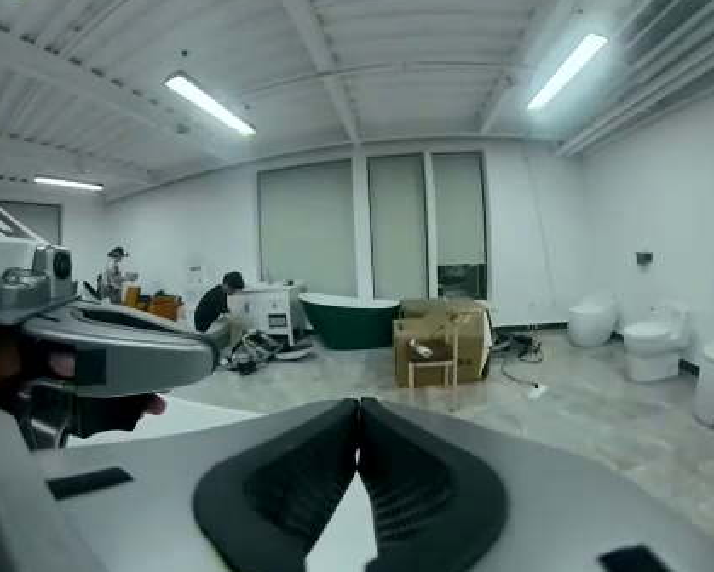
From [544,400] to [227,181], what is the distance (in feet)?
16.164

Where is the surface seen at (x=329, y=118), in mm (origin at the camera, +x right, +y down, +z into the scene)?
(-365, -2159, 2944)

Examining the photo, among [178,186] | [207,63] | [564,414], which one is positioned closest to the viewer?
[564,414]

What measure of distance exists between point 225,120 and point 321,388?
2.815 meters

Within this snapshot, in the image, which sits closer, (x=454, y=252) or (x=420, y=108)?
(x=420, y=108)

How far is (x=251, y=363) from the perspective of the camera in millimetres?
2744

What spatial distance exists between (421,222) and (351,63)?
2.207m

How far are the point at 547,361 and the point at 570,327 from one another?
756 millimetres

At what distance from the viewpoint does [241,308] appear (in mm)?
3559

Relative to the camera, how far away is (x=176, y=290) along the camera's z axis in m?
4.159

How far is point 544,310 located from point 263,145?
4824 mm

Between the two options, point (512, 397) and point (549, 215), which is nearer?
point (512, 397)

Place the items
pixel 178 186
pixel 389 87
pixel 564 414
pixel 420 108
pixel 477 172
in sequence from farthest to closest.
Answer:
1. pixel 178 186
2. pixel 477 172
3. pixel 420 108
4. pixel 389 87
5. pixel 564 414

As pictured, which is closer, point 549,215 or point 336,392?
point 336,392

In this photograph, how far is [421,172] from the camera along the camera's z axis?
3.445 m

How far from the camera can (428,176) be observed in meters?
3.374

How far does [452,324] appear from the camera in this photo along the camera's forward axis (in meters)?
2.047

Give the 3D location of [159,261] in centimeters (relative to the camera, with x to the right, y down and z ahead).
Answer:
(-372.8, -43.0, 419.3)

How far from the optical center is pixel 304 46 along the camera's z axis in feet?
5.448

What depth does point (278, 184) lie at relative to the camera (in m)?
3.777

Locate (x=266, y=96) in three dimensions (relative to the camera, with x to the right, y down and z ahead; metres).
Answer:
(-1.002, -2.057, 2.330)

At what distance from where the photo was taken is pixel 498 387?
197.3 centimetres

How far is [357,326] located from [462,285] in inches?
65.87
